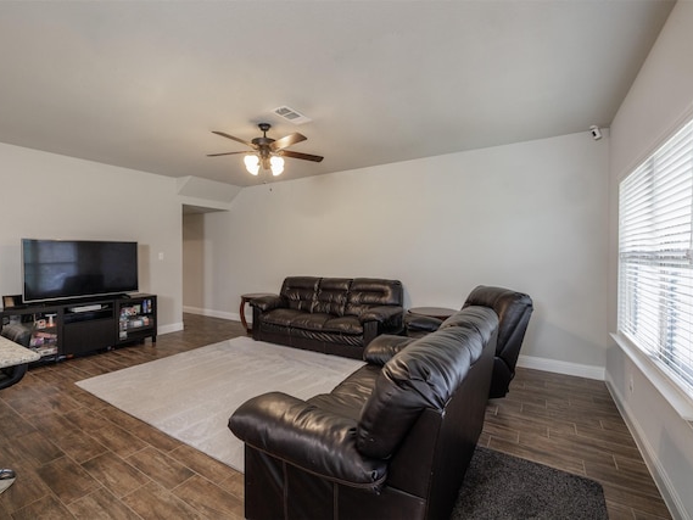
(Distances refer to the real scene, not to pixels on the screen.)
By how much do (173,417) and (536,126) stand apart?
14.2ft

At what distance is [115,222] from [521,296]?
5.35 metres

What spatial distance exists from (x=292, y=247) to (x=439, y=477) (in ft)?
15.9

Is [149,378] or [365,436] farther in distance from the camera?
[149,378]

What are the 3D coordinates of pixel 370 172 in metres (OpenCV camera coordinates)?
(0.36, -1.33, 4.98)

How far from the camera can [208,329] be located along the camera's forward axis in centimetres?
561

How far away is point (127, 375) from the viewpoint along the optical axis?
341 centimetres

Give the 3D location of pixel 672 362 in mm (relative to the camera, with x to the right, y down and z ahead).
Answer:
(1820, 572, 1907)

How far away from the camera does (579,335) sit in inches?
145

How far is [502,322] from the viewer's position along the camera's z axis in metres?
2.62

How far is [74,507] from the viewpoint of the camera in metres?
1.66

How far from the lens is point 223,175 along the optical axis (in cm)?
539

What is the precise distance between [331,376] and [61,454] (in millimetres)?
2244

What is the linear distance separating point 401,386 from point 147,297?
476cm

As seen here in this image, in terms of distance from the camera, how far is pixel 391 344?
8.73 ft

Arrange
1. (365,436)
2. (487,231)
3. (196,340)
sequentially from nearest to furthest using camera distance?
(365,436) < (487,231) < (196,340)

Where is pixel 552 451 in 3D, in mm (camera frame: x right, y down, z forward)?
(1389, 1295, 2277)

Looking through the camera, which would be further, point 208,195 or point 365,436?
point 208,195

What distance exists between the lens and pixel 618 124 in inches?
124

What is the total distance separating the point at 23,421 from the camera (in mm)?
2463

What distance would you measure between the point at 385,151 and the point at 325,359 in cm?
276

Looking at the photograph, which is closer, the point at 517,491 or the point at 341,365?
the point at 517,491

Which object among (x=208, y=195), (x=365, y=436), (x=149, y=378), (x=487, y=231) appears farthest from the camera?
(x=208, y=195)
